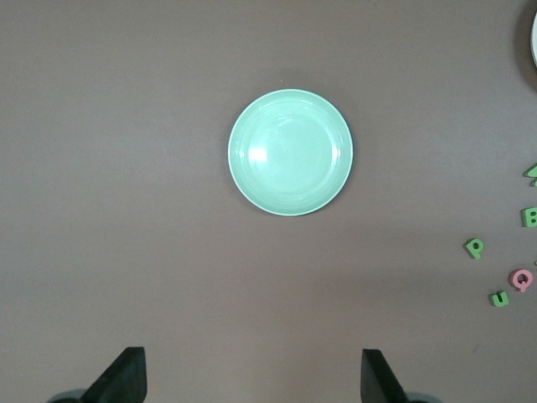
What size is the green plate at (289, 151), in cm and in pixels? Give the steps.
True span ≈ 20.1 cm
Opposite edges: (290, 89), (290, 216)
Span in the image = 216 - 89 = 127 px
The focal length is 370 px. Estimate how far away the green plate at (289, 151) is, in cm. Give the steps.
Distance from the camera = focal length * true span / span in the image = 370 * 20.1 / 127 = 58.6 cm
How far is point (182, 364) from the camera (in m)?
0.667
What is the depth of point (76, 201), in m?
0.636
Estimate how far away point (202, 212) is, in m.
0.630
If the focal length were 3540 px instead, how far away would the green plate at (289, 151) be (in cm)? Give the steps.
Distance from the camera = focal length * true span / span in the image = 3540 * 20.1 / 127 = 560.3 cm
